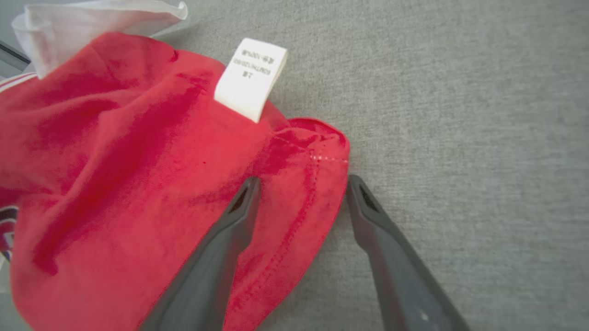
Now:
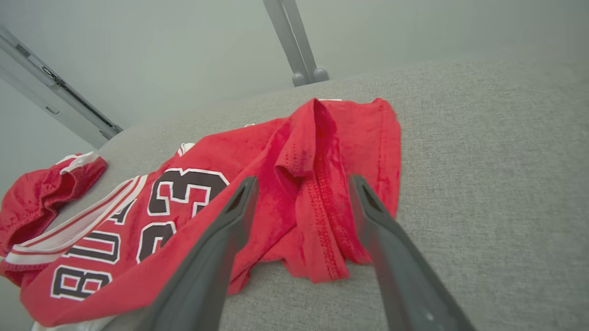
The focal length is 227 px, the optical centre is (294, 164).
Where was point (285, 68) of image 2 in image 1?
out of view
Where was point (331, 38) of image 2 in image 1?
out of view
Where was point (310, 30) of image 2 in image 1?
out of view
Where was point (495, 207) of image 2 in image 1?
[486, 13]
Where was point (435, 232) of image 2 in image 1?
[413, 52]
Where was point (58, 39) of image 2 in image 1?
out of view
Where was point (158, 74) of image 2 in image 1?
out of view
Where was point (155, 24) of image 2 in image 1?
out of view
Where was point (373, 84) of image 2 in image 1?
out of view
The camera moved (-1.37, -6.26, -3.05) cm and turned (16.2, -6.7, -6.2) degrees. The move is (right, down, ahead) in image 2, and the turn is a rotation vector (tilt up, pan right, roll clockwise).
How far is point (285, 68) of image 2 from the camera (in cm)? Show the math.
Match in image 1: out of view, so can't triangulate
Estimated depth ≈ 66.0 cm
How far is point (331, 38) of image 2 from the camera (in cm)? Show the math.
Match in image 1: out of view, so can't triangulate
Estimated depth ≈ 56.4 cm
